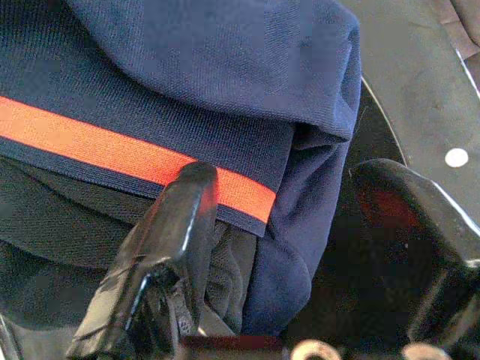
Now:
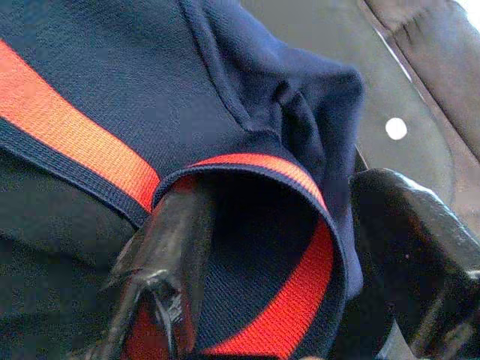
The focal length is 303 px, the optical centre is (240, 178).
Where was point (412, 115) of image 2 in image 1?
[476, 145]
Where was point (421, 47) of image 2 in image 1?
out of view
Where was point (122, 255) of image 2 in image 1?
on the gripper
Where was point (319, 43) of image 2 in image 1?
[388, 59]
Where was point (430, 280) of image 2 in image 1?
on the gripper
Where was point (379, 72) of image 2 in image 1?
[448, 96]
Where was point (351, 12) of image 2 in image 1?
[429, 31]
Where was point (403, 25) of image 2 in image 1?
out of view
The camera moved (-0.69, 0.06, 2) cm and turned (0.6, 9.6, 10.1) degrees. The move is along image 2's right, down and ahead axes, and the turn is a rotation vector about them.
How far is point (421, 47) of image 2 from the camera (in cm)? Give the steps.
In image 1: out of view, so can't triangulate
Depth by eye ≈ 88.2 cm
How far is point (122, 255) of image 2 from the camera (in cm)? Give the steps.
In image 1: it moves with the camera, so can't triangulate
Depth by eye ≈ 6.3 cm
